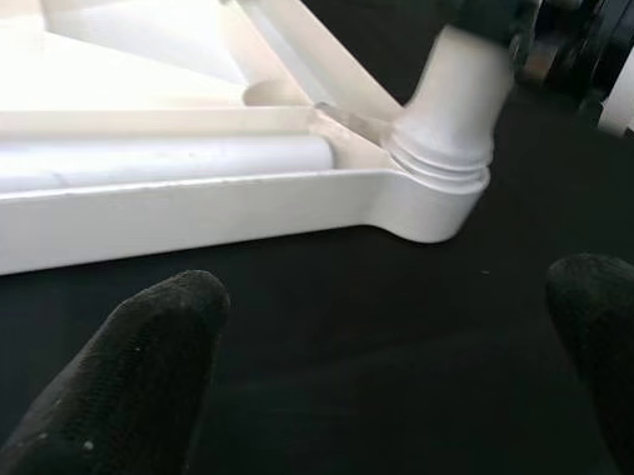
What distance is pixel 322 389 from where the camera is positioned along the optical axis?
182 mm

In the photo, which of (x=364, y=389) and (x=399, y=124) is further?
(x=399, y=124)

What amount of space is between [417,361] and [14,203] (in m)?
0.153

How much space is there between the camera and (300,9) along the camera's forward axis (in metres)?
0.350

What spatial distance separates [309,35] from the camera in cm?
34.3

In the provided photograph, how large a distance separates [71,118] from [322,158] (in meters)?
0.103

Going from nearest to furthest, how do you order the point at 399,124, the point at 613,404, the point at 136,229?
the point at 613,404, the point at 136,229, the point at 399,124

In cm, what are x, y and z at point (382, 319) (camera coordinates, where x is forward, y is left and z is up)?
(21.0, -2.7, -3.4)

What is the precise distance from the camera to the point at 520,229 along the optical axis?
11.00 inches

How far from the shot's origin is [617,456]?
0.249 feet

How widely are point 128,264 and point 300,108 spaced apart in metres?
0.106

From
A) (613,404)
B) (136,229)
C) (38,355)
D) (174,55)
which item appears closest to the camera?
(613,404)

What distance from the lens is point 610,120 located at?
16.6cm

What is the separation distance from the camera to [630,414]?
0.072 metres

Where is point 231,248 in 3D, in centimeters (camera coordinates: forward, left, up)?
(22.0, 3.6, -0.5)

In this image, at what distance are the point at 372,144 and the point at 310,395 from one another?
0.115 meters

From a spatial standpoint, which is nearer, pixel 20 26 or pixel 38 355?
pixel 38 355

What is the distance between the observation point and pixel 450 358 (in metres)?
0.203

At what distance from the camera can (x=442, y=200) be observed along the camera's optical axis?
0.226m

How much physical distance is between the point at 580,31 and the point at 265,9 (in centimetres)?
28.2

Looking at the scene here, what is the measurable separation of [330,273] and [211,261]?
5.0 centimetres

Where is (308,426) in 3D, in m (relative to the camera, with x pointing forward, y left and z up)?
(0.171, 0.003, -0.063)
